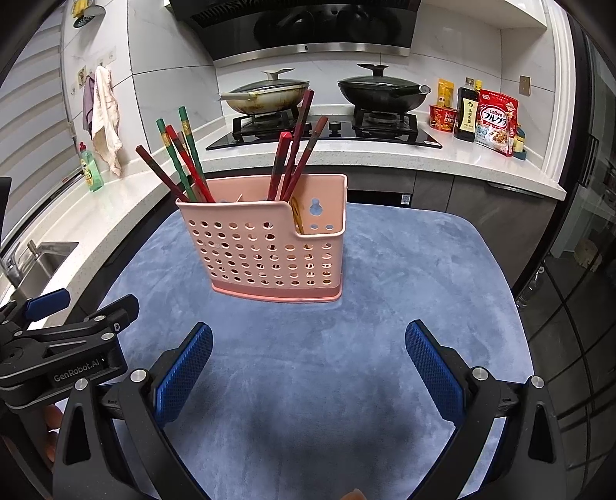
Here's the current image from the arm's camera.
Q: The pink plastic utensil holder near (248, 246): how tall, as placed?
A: 143 millimetres.
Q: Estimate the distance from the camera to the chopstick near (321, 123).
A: 220 millimetres.
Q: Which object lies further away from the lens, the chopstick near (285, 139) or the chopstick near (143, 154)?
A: The chopstick near (143, 154).
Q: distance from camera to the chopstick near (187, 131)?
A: 227 millimetres.
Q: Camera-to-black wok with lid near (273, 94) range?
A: 634 millimetres.
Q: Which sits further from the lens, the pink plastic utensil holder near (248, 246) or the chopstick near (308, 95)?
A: The pink plastic utensil holder.
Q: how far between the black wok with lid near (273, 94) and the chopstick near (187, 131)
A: 559 millimetres.
